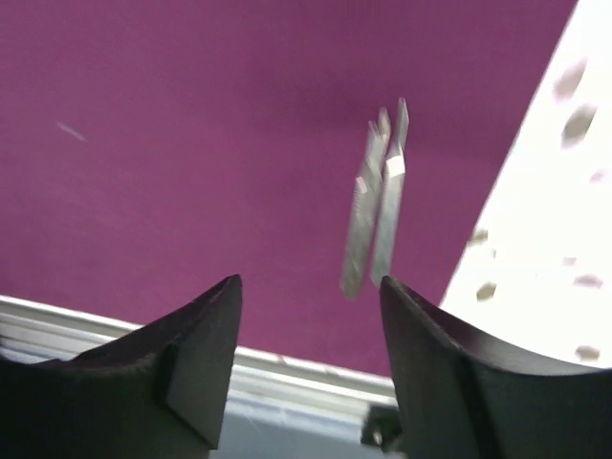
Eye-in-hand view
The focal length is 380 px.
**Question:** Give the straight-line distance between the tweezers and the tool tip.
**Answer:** 9.3 cm

